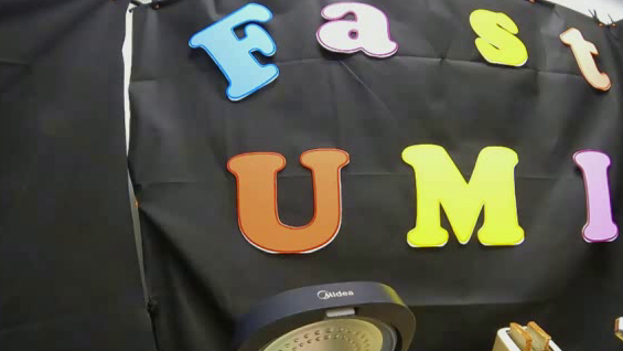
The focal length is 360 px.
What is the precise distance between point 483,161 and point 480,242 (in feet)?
0.832

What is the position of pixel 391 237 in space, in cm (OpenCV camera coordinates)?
(21.7, 17.6, 90.6)

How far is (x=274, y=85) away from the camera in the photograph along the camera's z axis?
989 millimetres

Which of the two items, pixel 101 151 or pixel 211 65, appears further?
pixel 211 65

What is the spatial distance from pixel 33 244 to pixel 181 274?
0.428 metres

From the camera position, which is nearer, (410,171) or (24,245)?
(24,245)

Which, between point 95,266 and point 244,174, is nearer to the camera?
point 95,266

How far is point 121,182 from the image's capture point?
88.3 cm

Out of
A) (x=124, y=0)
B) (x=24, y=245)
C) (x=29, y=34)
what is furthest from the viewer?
(x=124, y=0)

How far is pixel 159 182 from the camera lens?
3.082 ft

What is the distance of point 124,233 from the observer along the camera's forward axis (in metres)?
0.851

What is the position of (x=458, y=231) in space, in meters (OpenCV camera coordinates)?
(0.409, 0.148, 0.903)

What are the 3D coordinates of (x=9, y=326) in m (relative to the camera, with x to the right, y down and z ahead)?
(-0.631, 0.330, 0.469)

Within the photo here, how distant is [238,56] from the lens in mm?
1008

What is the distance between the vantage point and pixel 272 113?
0.977 metres

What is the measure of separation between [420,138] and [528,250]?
1.551 feet

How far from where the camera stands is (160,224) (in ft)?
2.973

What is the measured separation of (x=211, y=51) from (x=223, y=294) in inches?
32.65

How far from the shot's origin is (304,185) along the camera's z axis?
93.6 centimetres

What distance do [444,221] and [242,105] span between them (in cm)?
66.4

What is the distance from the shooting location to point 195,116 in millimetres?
984

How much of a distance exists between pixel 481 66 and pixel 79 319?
4.574ft

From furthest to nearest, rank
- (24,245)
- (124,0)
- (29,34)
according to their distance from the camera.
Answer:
1. (124,0)
2. (29,34)
3. (24,245)
